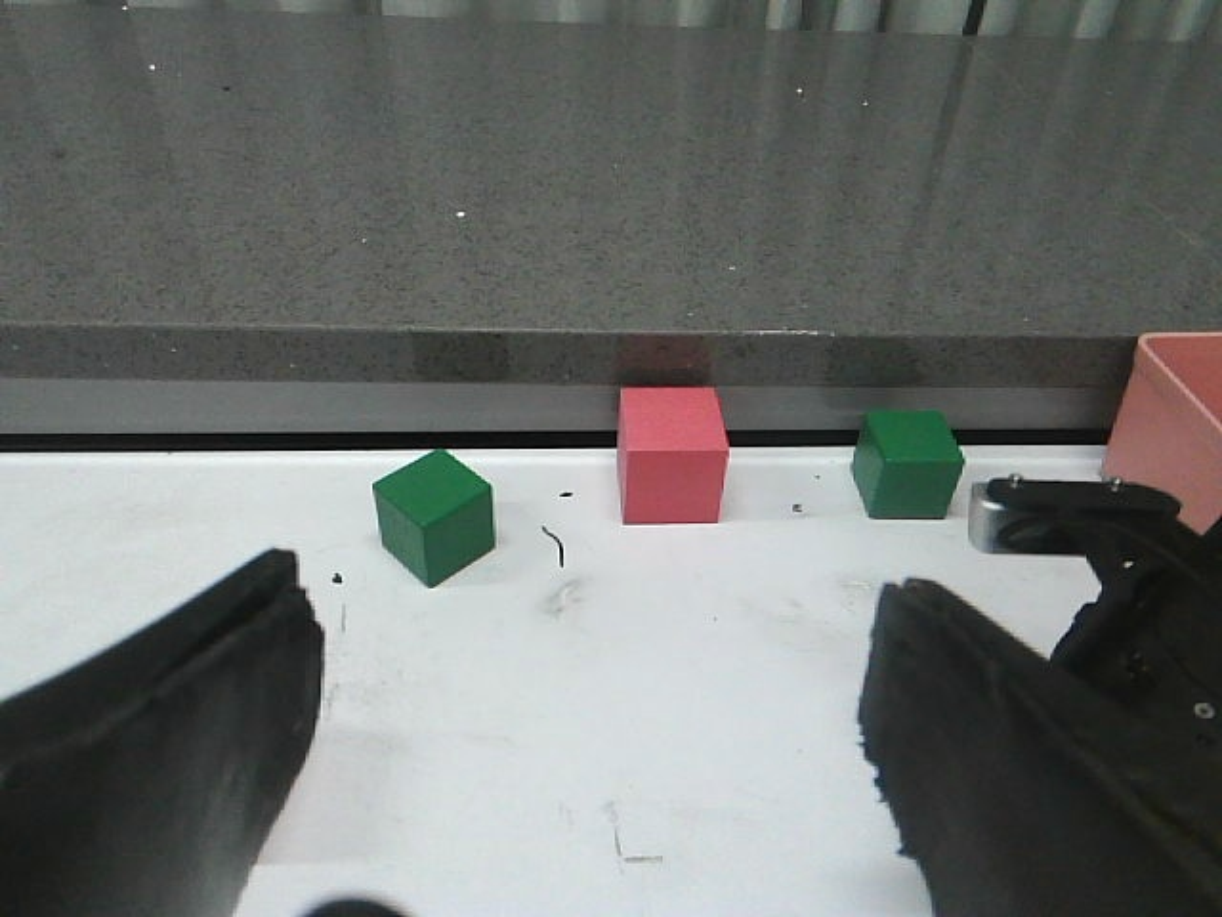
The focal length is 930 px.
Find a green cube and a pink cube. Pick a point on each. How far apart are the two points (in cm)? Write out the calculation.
Green cube: pixel (434, 505), depth ≈ 51.0 cm
Pink cube: pixel (673, 428), depth ≈ 55.2 cm
Offset across the image ≈ 13.9 cm
Depth offset = 55.2 − 51.0 = 4.2 cm
Distance = √(offset across the image² + depth offset²) = √(13.9² + 4.2²) = 14.5 cm
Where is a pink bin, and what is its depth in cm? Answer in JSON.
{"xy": [1165, 444], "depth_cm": 54.9}
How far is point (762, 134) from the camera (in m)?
0.824
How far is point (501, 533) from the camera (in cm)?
56.2
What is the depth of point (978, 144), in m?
0.824
